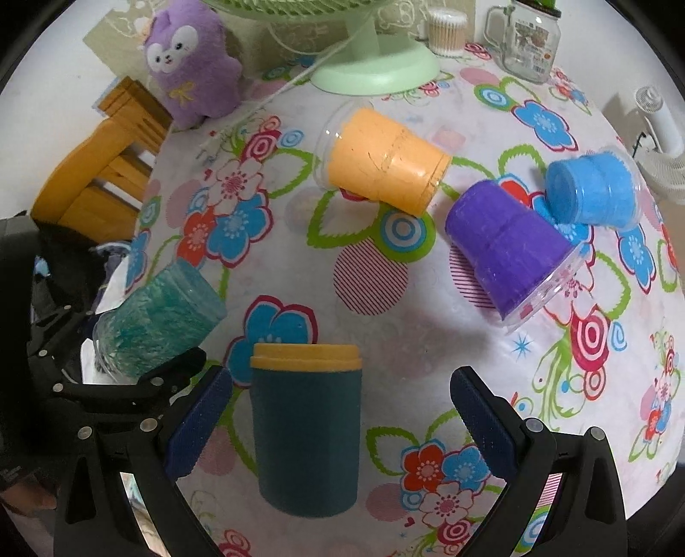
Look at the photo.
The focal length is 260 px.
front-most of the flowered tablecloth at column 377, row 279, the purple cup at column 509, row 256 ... the purple cup
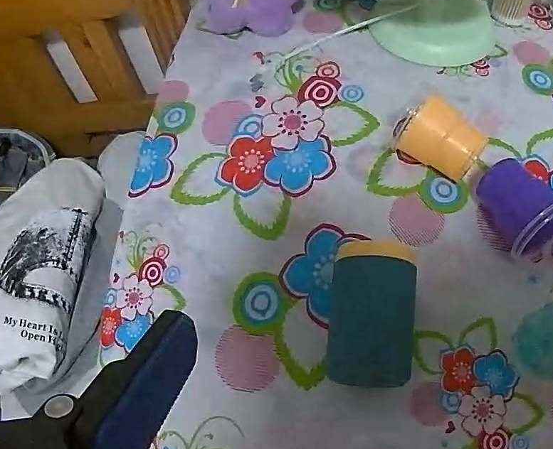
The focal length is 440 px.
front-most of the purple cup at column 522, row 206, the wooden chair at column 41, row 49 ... the purple cup
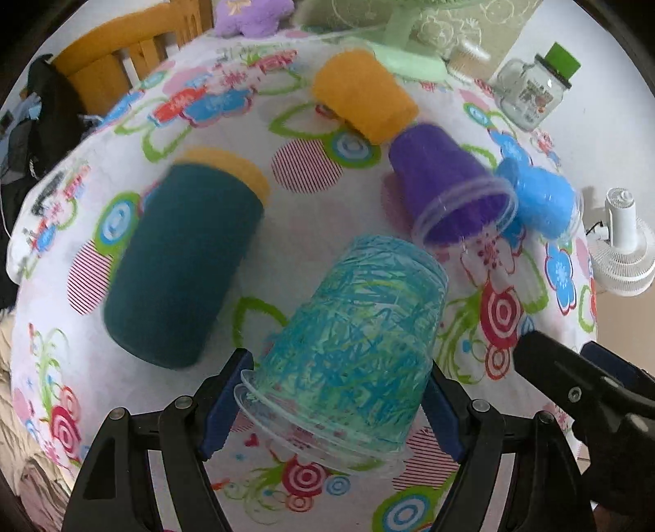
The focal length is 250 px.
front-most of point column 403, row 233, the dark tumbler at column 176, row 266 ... the dark tumbler at column 176, row 266
